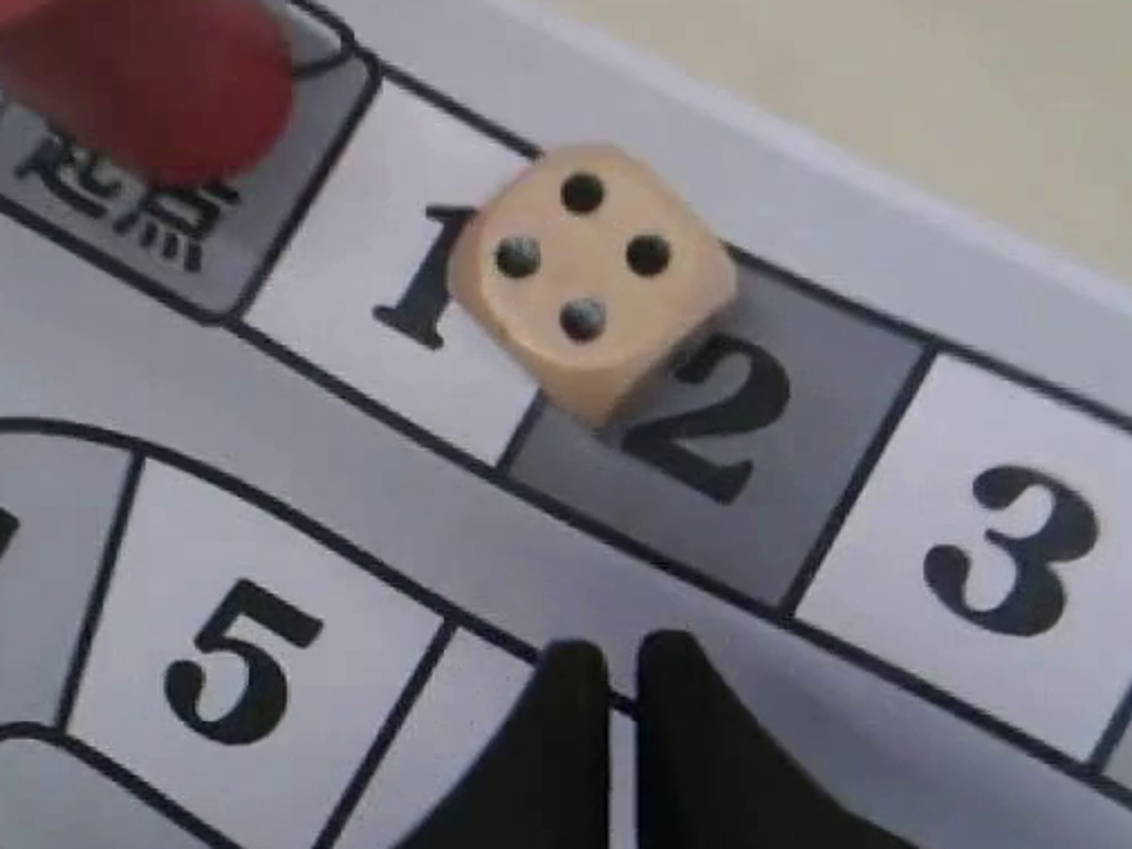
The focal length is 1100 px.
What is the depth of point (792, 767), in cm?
8.7
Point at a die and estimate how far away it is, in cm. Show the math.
Location: (601, 283)
Opposite edges: (506, 183), (671, 357)
Size in pixels = √((671 − 506)² + (357 − 183)²) = 240 px
True size ≈ 3.1 cm
Depth = focal length × true size ÷ size in pixels = 1100 × 3.1 ÷ 240 = 14.2 cm
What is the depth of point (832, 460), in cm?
15.8
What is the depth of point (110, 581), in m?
0.17
